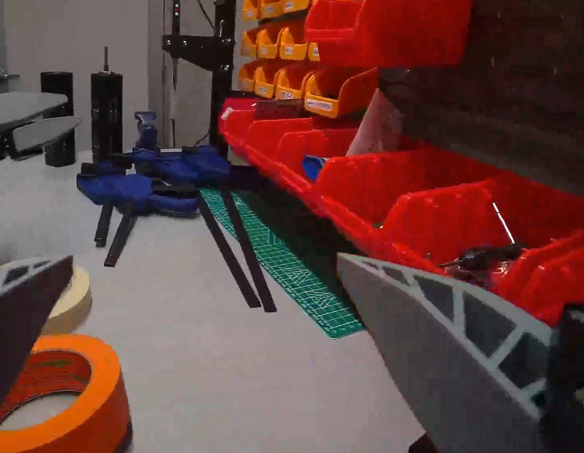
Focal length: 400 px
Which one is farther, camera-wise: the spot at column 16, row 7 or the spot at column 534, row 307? The spot at column 16, row 7.
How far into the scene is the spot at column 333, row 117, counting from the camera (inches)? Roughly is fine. 22 inches.
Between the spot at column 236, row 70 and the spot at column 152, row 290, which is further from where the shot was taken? The spot at column 236, row 70.
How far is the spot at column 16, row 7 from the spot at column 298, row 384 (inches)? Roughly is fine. 95 inches.
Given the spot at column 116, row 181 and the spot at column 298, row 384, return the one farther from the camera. The spot at column 116, row 181.
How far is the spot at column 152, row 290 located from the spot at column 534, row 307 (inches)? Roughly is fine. 13 inches.
